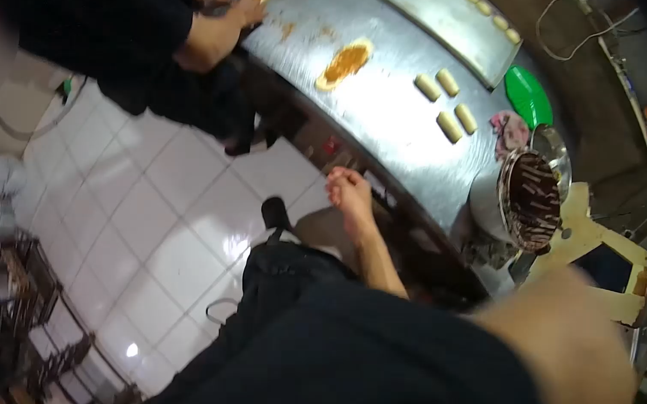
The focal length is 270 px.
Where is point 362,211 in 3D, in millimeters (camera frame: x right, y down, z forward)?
(66, 16, 444)

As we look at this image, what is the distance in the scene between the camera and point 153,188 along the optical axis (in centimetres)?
133.0

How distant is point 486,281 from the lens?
2.056ft

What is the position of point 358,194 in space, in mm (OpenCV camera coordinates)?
(62, -14, 461)

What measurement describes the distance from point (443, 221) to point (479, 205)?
0.111m

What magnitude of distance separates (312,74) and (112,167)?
1.448 meters

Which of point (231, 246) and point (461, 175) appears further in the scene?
point (231, 246)

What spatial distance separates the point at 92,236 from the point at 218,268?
3.172 ft

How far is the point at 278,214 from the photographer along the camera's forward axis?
137.2 cm

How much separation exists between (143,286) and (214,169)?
0.841m

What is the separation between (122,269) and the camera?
127.3 centimetres

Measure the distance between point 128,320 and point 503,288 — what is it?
194.5 centimetres

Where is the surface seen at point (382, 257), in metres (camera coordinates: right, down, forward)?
(0.097, 0.089, 0.418)

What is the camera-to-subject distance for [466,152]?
62.3 centimetres

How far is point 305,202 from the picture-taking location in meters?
1.351

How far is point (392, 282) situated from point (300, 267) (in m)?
0.161

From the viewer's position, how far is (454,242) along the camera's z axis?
0.602 metres

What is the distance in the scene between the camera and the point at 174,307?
122.9cm

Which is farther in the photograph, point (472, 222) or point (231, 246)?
point (231, 246)

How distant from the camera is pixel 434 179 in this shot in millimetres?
612
